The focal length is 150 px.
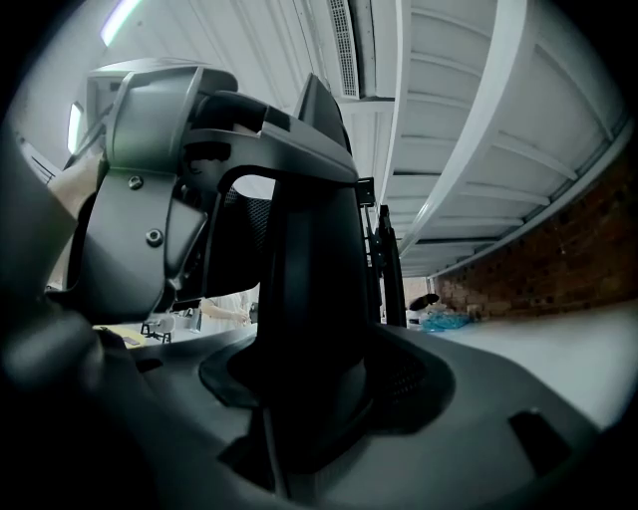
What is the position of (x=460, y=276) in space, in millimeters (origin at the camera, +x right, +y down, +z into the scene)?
(1083, 198, 925)

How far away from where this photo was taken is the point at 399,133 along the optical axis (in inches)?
19.45

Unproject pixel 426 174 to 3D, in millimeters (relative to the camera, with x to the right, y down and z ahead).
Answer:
(596, -438, 703)

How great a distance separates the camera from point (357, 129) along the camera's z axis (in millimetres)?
1339

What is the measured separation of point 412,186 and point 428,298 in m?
0.933

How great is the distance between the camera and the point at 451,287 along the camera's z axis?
3.446ft

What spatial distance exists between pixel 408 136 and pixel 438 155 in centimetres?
22.2

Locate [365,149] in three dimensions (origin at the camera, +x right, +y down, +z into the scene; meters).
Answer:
(0.524, -1.226, 1.577)

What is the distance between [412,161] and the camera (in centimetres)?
63.9

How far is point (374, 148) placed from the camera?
1.551m

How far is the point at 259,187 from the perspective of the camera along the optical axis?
2.224 meters

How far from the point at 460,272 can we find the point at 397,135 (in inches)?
43.00

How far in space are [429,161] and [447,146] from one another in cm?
12.3

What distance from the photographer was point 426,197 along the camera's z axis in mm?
894

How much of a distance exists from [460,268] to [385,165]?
5.107ft

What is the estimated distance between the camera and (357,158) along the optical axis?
5.625ft

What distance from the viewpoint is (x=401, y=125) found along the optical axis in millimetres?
453
